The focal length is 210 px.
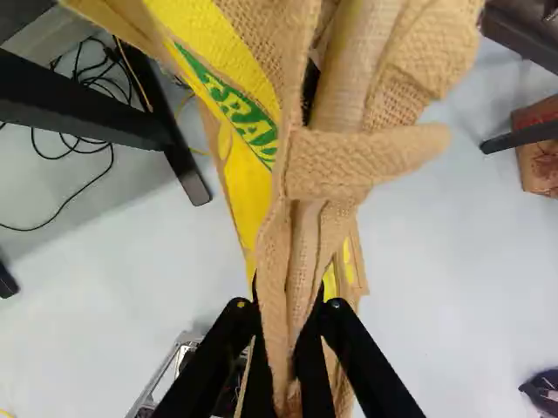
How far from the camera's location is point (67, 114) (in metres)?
0.305

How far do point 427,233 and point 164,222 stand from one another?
3.116ft

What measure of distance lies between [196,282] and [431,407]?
3.797 feet

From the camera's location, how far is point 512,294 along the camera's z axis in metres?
0.794

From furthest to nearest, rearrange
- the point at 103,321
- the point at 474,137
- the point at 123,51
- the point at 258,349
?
1. the point at 103,321
2. the point at 474,137
3. the point at 123,51
4. the point at 258,349

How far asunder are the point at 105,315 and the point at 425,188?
1292 millimetres

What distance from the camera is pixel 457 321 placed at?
2.661 ft

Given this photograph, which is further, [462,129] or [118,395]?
[118,395]

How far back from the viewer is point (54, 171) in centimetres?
71.1

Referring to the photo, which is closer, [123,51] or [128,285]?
[123,51]

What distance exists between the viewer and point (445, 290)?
78.8cm

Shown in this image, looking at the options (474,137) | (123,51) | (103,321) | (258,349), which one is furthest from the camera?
(103,321)

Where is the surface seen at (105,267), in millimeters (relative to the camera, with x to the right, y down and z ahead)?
(-682, 192, 767)

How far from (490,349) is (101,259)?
5.243 feet

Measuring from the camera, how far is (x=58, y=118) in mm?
297

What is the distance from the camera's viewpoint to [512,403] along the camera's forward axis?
0.899m

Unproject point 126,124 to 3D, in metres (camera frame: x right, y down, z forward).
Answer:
(-0.340, -0.197, 0.435)

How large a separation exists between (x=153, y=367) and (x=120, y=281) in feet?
1.254

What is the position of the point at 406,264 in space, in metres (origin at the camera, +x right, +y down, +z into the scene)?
(0.444, 0.178, 0.770)

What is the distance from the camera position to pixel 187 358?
2.307 ft

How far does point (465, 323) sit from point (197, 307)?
1060 millimetres

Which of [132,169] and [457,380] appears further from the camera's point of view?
[457,380]

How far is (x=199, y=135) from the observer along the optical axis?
0.697 meters
